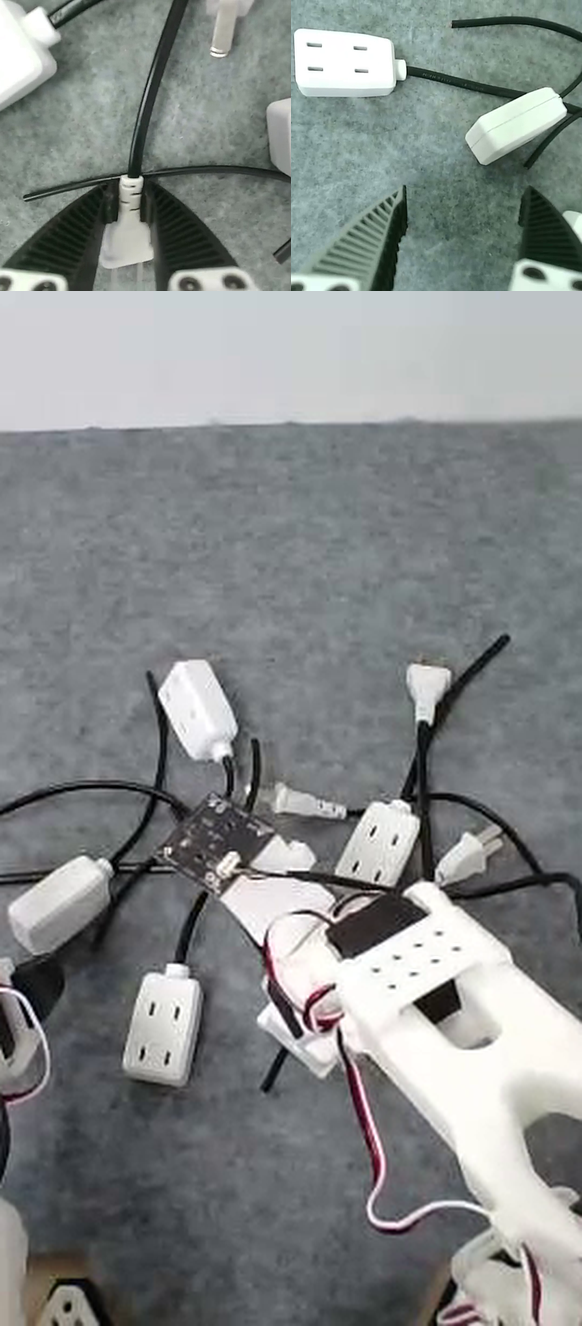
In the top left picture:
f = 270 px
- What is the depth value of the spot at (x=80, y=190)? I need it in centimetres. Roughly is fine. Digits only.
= 12
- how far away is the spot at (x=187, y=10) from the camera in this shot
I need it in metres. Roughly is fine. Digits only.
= 0.10
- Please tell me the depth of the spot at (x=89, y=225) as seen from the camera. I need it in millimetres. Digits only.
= 96
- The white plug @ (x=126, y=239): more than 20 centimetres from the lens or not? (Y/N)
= N
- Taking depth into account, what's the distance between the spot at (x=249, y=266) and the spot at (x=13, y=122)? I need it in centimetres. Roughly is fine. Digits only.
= 13
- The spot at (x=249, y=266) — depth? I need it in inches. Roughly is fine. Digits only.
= 5
